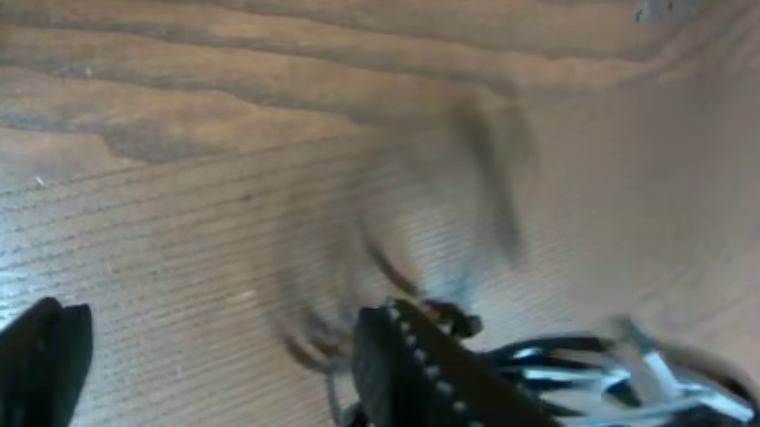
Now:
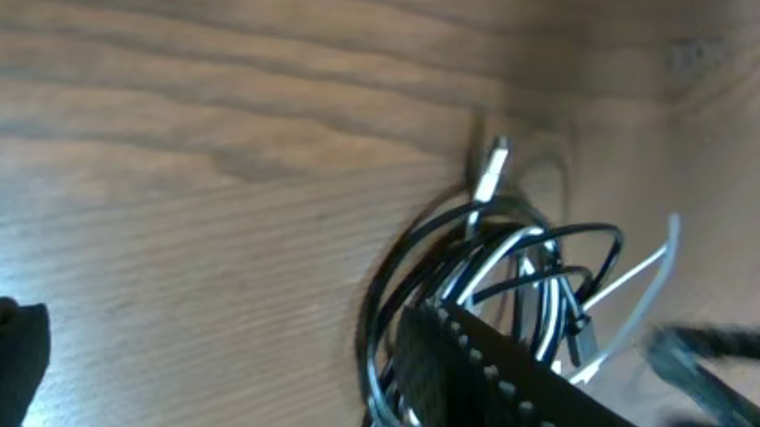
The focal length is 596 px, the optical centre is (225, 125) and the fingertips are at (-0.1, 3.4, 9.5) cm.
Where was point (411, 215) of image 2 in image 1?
[355, 192]
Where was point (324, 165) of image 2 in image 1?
[242, 141]
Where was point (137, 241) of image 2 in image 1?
[22, 233]
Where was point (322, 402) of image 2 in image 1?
[263, 395]
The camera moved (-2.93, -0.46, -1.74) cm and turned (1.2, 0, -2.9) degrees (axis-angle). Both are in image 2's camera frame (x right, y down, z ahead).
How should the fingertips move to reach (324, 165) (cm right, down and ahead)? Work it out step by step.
In image 1: (242, 141)
Lens distortion: small
With the camera's turn undone = (242, 141) rotated by (-1.2, 0, 2.9) degrees = (241, 154)
Shift in x = 241 − 324 = -83 px
Pixels from centre = 241 − 225 = 16 px
Depth = (focal length × move right − pixels from centre × move ahead) / shift = (596 × (-2.93) − 16 × (-1.74)) / (-83) = (-1746.28 − (-27.84)) / (-83) = -1718.44 / (-83) = 20.7 cm
Right of the camera = (x − centre x) × depth / focal length = (324 − 225) × 20.7 / 596 = 3.4 cm
Down from the camera = (y − centre y) × depth / focal length = (165 − 125) × 20.7 / 596 = 1.4 cm
From the fingertips = (right, down, depth) − fingertips = (3.4, 1.4, 20.7) − (-0.1, 3.4, 9.5) = (3.5, -2.0, 11.2) cm
If I closed now, would that point be between the fingertips? no
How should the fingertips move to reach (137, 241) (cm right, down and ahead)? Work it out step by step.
In image 1: (22, 233)
Lens distortion: small
With the camera's turn undone = (22, 233) rotated by (-1.2, 0, 2.9) degrees = (16, 235)
Shift in x = 16 − 137 = -121 px
Pixels from centre = 16 − 225 = -209 px
Depth = (focal length × move right − pixels from centre × move ahead) / shift = (596 × (-2.93) − (-209) × (-1.74)) / (-121) = (-1746.28 − 363.66) / (-121) = -2109.94 / (-121) = 17.4 cm
Right of the camera = (x − centre x) × depth / focal length = (137 − 225) × 17.4 / 596 = -2.6 cm
Down from the camera = (y − centre y) × depth / focal length = (241 − 125) × 17.4 / 596 = 3.4 cm
From the fingertips = (right, down, depth) − fingertips = (-2.6, 3.4, 17.4) − (-0.1, 3.4, 9.5) = (-2.5, 0.0, 7.9) cm
If I closed now, would that point be between the fingertips? no
